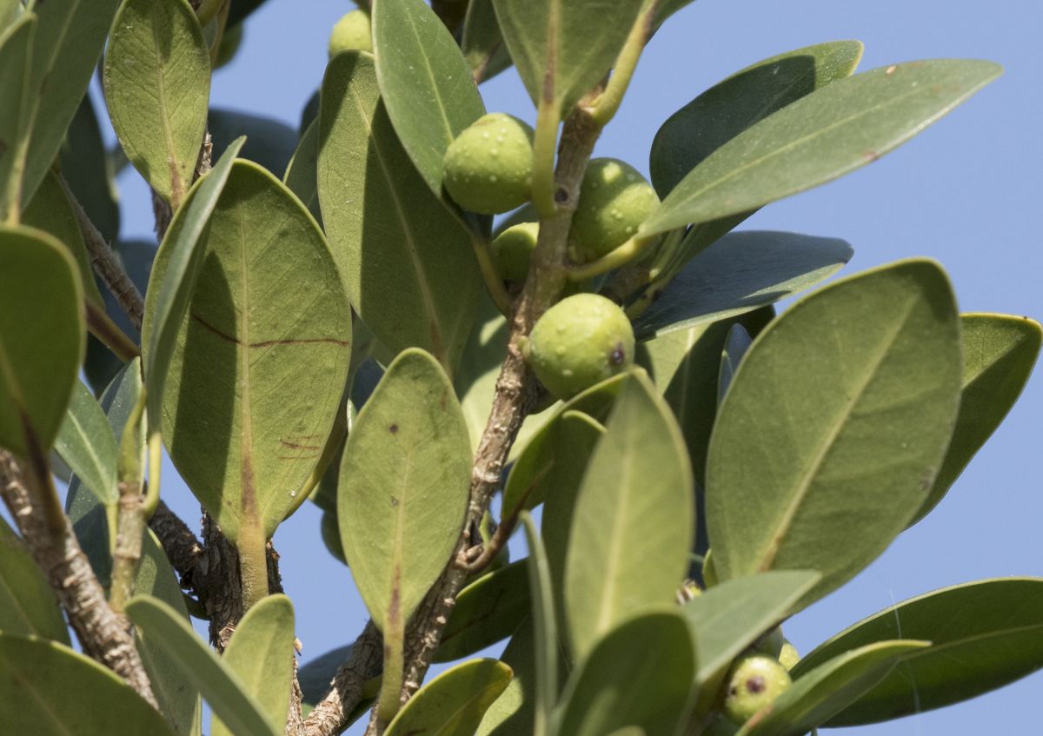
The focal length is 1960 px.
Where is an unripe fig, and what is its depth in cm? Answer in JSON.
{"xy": [580, 344], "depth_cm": 29.0}
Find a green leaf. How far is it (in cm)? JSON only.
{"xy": [251, 354], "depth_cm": 30.6}
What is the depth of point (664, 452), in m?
0.242
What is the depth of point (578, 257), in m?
0.309
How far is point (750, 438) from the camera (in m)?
0.277
